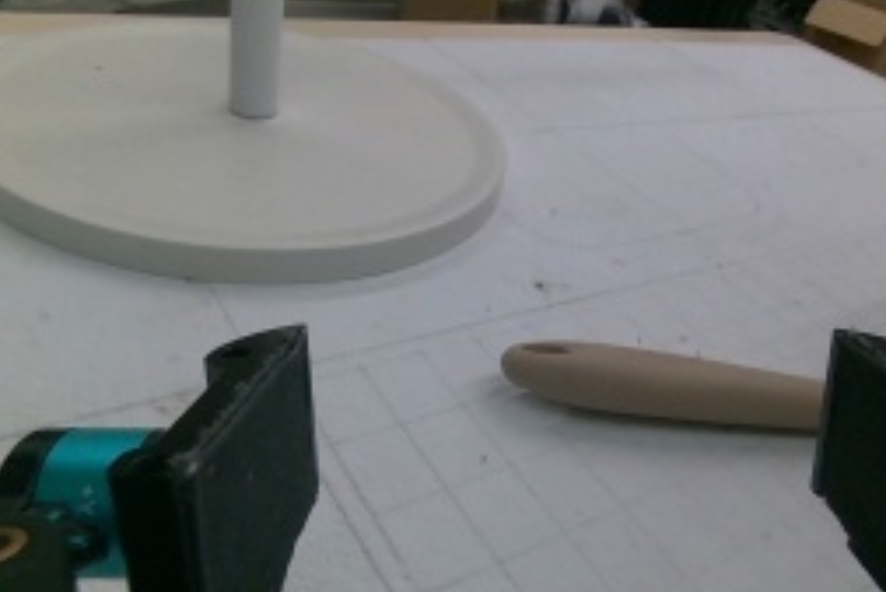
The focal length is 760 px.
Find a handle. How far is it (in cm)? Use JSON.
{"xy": [590, 376], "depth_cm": 21.2}
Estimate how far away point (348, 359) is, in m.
0.22
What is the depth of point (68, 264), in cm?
22.7
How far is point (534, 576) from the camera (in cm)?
17.4
